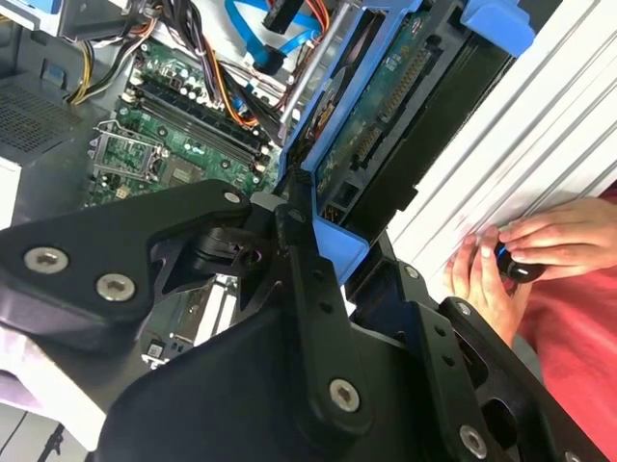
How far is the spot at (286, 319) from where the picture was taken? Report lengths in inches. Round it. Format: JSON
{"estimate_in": 3}
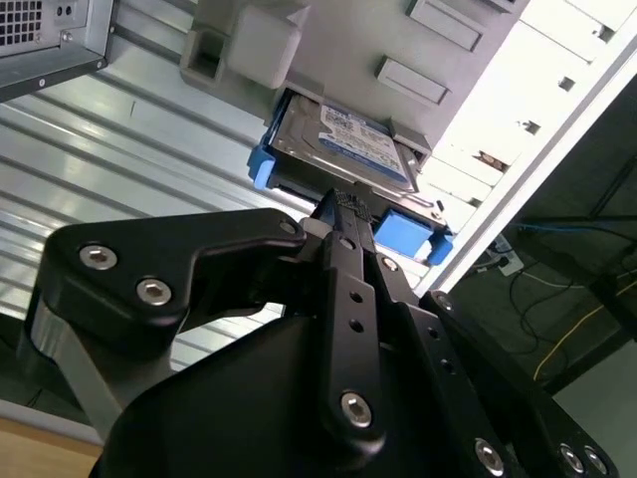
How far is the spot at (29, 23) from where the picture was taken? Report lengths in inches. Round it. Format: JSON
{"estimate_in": 9}
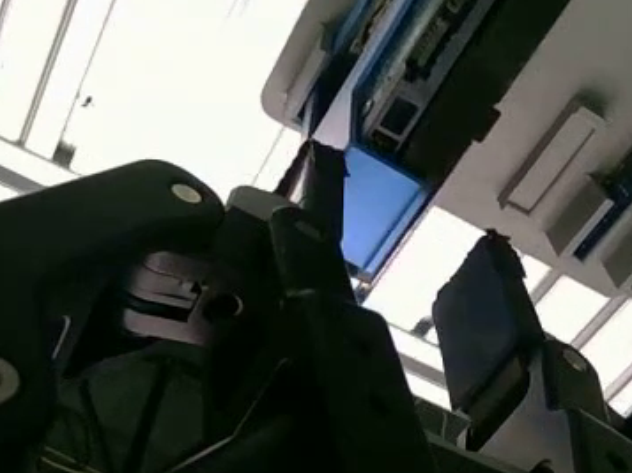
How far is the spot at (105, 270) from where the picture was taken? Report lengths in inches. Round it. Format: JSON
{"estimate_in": 4}
